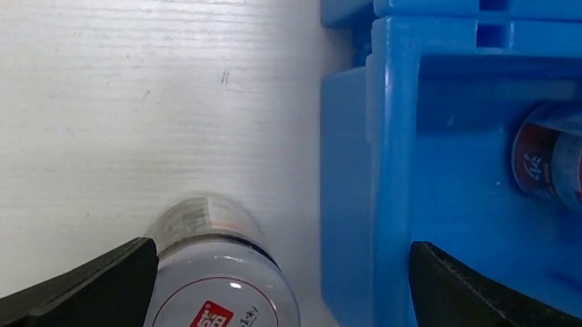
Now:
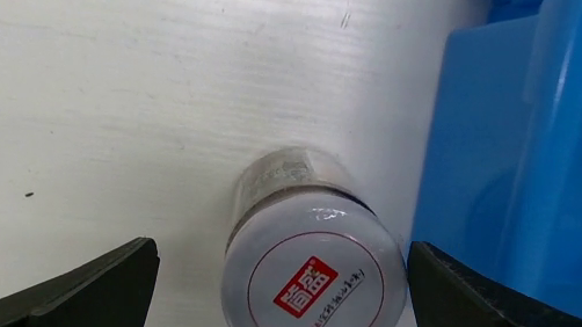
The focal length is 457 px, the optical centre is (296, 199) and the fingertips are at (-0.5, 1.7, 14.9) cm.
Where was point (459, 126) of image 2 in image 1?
[338, 162]
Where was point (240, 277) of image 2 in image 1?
out of view
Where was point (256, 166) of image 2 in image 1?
[161, 221]
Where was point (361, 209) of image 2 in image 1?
[250, 251]
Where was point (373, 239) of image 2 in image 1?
[263, 278]
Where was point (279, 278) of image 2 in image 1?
[179, 325]
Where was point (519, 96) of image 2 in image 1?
[365, 136]
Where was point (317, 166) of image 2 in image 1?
[214, 214]
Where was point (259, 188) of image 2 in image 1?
[160, 242]
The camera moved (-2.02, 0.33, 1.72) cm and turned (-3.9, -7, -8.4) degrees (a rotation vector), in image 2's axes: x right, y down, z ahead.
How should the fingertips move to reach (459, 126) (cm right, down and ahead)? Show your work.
In image 1: (338, 162)
Lens distortion: small
With the camera's turn undone = (338, 162) rotated by (3.9, 7, 8.4) degrees = (403, 140)
Shift in x = 403 - 459 = -56 px
Pixels from centre = 403 - 296 = 107 px
Depth = (focal length * move right - pixels from centre * move ahead) / shift = (457 * (-2.02) - 107 * 1.72) / (-56) = (-923.14 - 184.04) / (-56) = -1107.18 / (-56) = 19.8 cm
Right of the camera = (x - centre x) * depth / focal length = (459 - 296) * 19.8 / 457 = 7.1 cm
Down from the camera = (y - centre y) * depth / focal length = (126 - 199) * 19.8 / 457 = -3.2 cm
Offset = (right, down, depth) - fingertips = (7.1, -3.2, 19.8) - (-0.5, 1.7, 14.9) = (7.6, -4.9, 4.9) cm
Between the fingers? no
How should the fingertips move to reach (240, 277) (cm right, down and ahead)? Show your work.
In image 1: out of view, so can't triangulate
Depth by eye ~ 14.3 cm
Right of the camera = (x - centre x) * depth / focal length = (240 - 296) * 14.3 / 457 = -1.8 cm
Down from the camera = (y - centre y) * depth / focal length = (277 - 199) * 14.3 / 457 = 2.4 cm
Offset = (right, down, depth) - fingertips = (-1.8, 2.4, 14.3) - (-0.5, 1.7, 14.9) = (-1.3, 0.7, -0.6) cm
Between the fingers? yes
